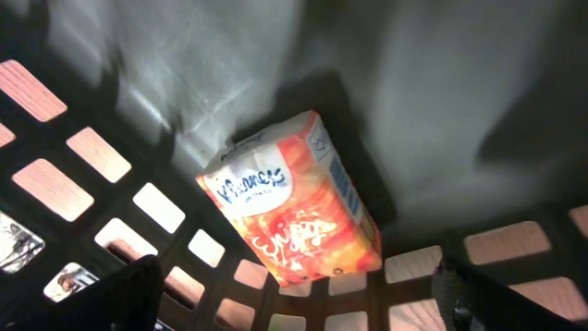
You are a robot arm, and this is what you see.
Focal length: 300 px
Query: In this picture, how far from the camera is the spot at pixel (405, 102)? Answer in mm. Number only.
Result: 114
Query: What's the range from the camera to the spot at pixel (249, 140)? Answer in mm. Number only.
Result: 125
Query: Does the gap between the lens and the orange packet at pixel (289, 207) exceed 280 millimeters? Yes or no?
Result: No
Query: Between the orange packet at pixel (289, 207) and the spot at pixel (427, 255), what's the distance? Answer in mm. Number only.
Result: 65
